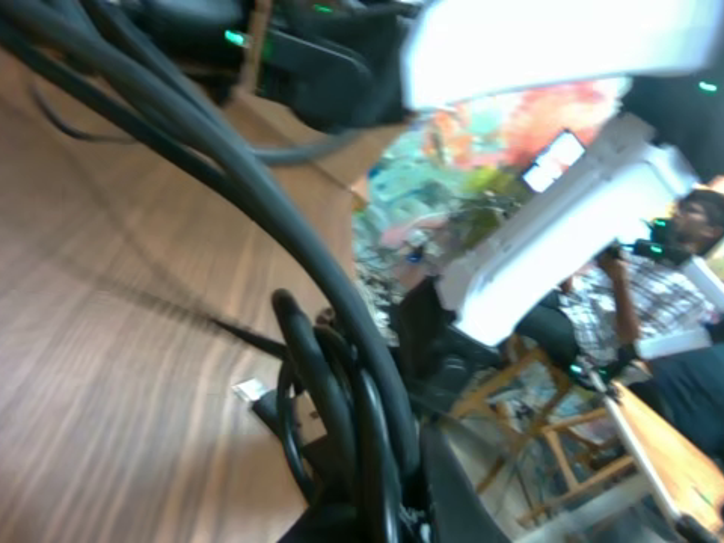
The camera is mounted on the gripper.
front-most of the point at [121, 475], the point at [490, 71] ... the point at [490, 71]
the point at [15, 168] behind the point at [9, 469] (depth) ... 5.2 inches
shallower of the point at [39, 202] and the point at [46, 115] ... the point at [39, 202]
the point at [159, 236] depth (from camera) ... 18.2 inches
